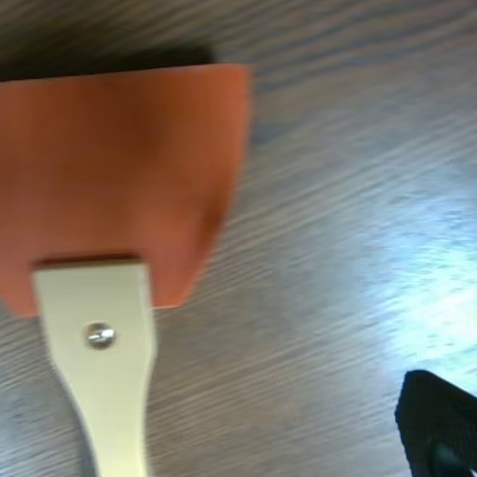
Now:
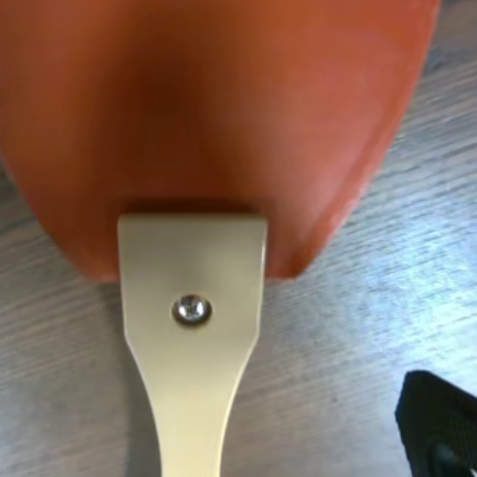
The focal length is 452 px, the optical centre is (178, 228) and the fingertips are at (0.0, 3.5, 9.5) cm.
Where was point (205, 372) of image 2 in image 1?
[118, 382]
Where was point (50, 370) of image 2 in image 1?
[7, 387]
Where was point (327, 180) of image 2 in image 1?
[190, 231]
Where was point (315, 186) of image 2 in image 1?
[181, 236]
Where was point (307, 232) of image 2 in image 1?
[181, 270]
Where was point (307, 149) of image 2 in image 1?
[167, 209]
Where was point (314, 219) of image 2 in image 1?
[184, 260]
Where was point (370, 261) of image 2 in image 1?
[248, 287]
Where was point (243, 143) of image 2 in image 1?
[118, 209]
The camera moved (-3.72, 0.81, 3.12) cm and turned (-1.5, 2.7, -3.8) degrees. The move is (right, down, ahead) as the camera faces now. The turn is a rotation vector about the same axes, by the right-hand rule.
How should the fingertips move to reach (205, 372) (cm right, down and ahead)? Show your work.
In image 1: (118, 382)
Lens distortion: small
With the camera's turn undone = (118, 382) rotated by (1.5, -2.7, 3.8) degrees = (87, 365)
Disparity in x = 87 - 205 = -118 px
Pixels from centre = 87 - 178 = -91 px
Depth = (focal length * move right - pixels from centre * move ahead) / disparity = (452 * (-3.72) - (-91) * 3.12) / (-118) = (-1681.44 - (-283.92)) / (-118) = -1397.52 / (-118) = 11.8 cm
Right of the camera = (x - centre x) * depth / focal length = (205 - 178) * 11.8 / 452 = 0.7 cm
Down from the camera = (y - centre y) * depth / focal length = (372 - 228) * 11.8 / 452 = 3.8 cm
From the fingertips = (right, down, depth) - fingertips = (0.7, 3.8, 11.8) - (0.0, 3.5, 9.5) = (0.7, 0.3, 2.3) cm
Between the fingers? no
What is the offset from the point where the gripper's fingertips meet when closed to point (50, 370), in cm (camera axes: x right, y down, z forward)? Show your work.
In image 1: (7, 387)
Lens distortion: small
With the camera's turn undone = (7, 387) rotated by (1.5, -2.7, 3.8) degrees = (-26, 364)
Disparity in x = -26 - 50 = -76 px
Pixels from centre = -26 - 178 = -204 px
Depth = (focal length * move right - pixels from centre * move ahead) / disparity = (452 * (-3.72) - (-204) * 3.12) / (-76) = (-1681.44 - (-636.48)) / (-76) = -1044.96 / (-76) = 13.7 cm
Right of the camera = (x - centre x) * depth / focal length = (50 - 178) * 13.7 / 452 = -3.9 cm
Down from the camera = (y - centre y) * depth / focal length = (370 - 228) * 13.7 / 452 = 4.3 cm
From the fingertips = (right, down, depth) - fingertips = (-3.9, 4.3, 13.7) - (0.0, 3.5, 9.5) = (-3.9, 0.8, 4.2) cm
Between the fingers? no
